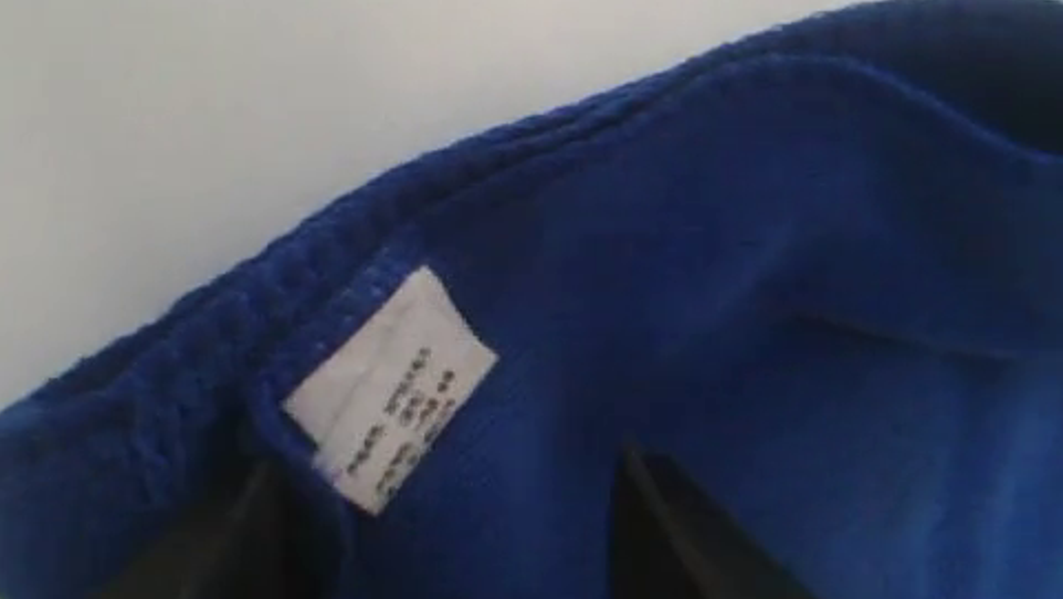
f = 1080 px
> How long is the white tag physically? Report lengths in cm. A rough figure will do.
3 cm.
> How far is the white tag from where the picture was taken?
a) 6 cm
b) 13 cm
b) 13 cm
